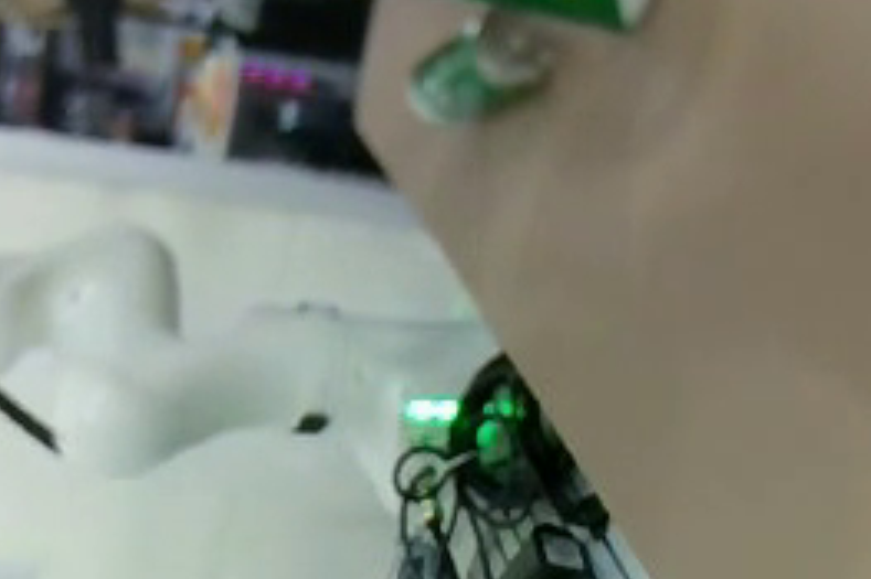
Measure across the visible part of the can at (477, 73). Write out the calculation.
Actual size ≈ 5.8 cm
Edges: (451, 37), (503, 109)
Size in the image = √((503 − 451)² + (109 − 37)²) = 89 px
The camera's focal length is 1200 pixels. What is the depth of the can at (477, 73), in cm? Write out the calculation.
Depth = focal length × actual size ÷ size in the image = 1200 × 5.8 ÷ 89 = 78.2 cm
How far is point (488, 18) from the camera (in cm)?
73.2
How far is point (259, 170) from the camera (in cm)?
201.5
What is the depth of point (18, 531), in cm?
210.2
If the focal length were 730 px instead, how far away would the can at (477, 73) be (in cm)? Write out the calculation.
Depth = focal length × actual size ÷ size in the image = 730 × 5.8 ÷ 89 = 47.6 cm
